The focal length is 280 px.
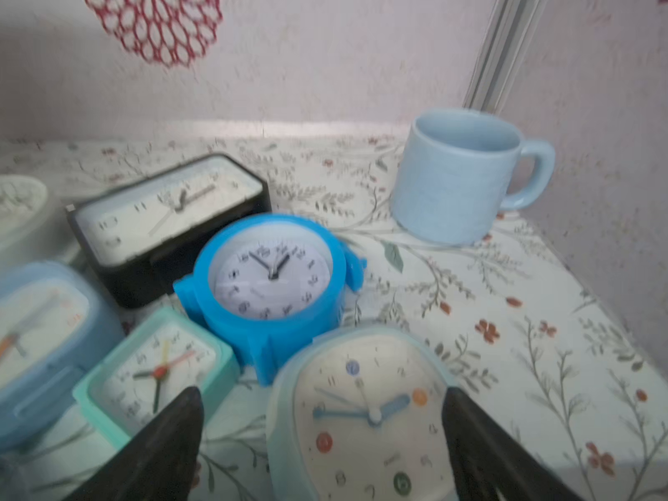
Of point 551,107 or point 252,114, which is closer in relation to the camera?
point 551,107

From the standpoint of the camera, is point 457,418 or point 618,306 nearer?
point 457,418

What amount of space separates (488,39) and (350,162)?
0.260 meters

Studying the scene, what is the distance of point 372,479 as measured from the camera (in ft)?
0.417

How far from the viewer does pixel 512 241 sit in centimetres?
27.9

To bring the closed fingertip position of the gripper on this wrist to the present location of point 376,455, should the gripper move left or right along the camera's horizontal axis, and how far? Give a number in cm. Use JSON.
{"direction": "right", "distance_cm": 2.3}

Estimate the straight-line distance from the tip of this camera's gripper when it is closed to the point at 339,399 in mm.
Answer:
57

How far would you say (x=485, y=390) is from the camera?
0.183 meters

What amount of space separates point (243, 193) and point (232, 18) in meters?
0.261

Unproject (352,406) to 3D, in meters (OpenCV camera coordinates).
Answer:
(0.010, 0.075, 0.146)

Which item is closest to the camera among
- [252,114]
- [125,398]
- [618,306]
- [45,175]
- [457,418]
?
[457,418]

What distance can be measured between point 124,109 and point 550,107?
58.5 cm

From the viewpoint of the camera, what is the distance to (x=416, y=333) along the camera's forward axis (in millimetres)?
207

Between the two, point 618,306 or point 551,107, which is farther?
point 551,107

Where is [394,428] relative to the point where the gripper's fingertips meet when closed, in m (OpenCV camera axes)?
(0.033, 0.033, 0.045)

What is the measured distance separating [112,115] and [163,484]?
1.699ft

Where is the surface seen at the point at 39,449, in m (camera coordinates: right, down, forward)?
(-0.163, 0.102, 0.149)

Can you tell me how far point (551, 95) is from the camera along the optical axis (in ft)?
1.110

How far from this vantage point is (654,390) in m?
0.189

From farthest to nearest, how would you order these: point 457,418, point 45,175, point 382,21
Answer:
point 382,21 → point 45,175 → point 457,418

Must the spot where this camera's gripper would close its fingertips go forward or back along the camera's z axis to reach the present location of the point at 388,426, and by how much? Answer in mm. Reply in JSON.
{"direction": "forward", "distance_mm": 46}

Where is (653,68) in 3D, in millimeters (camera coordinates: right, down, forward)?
(270, -144, 245)

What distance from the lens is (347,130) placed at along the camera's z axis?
0.466 metres

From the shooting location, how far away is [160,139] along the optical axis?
0.400 m

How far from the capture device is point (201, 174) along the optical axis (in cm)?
28.3

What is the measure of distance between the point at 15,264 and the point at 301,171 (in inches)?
10.53

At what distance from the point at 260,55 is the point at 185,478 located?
452mm
